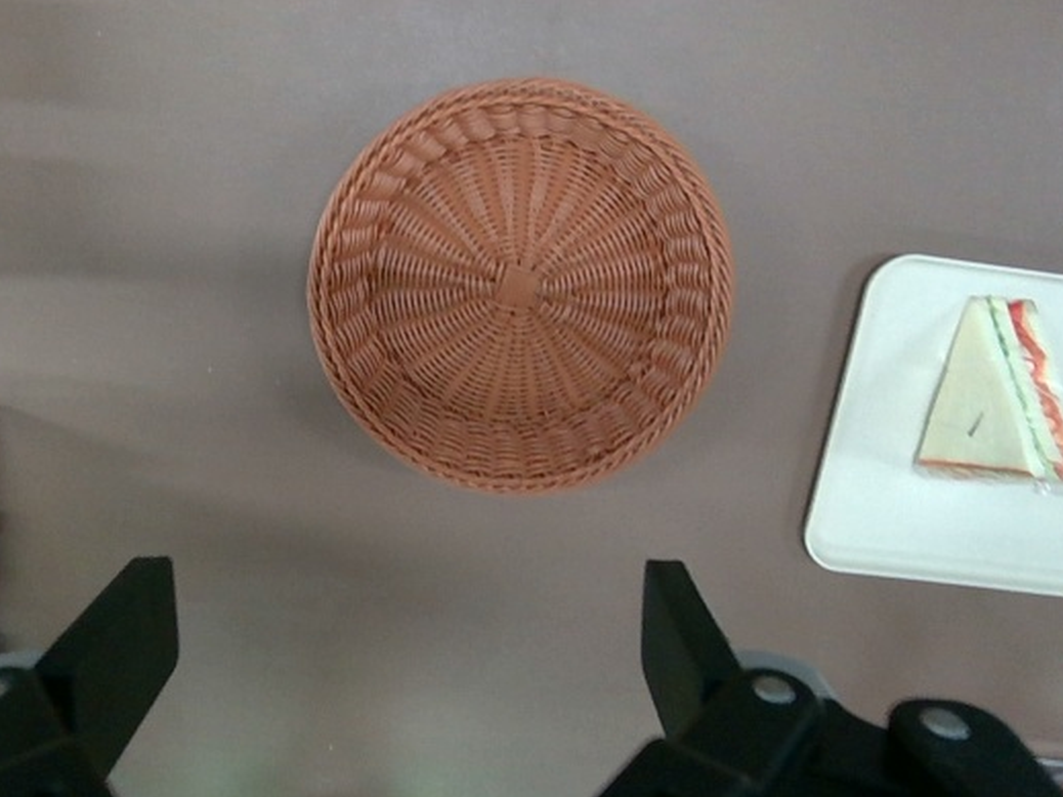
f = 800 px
Could you tell me the width of the round reddish-brown basket? (in centimetres)
29.1cm
